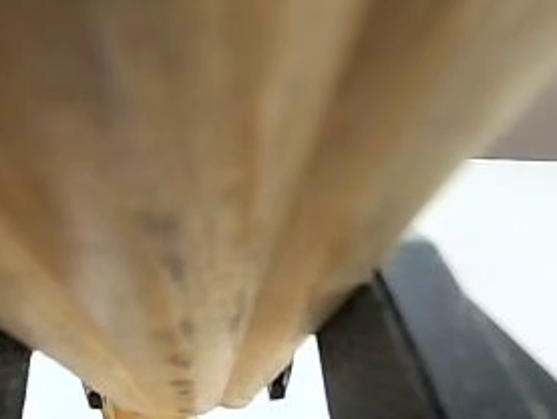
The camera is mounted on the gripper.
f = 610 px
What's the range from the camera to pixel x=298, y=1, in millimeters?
I'd say 43 mm.
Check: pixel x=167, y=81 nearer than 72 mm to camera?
yep
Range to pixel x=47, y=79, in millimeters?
I'd estimate 44 mm.
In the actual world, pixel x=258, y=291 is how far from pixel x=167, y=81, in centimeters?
3.2 cm or so.
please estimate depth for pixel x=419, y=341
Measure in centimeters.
It's about 6.7 cm away.
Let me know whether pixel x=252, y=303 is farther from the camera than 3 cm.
yep
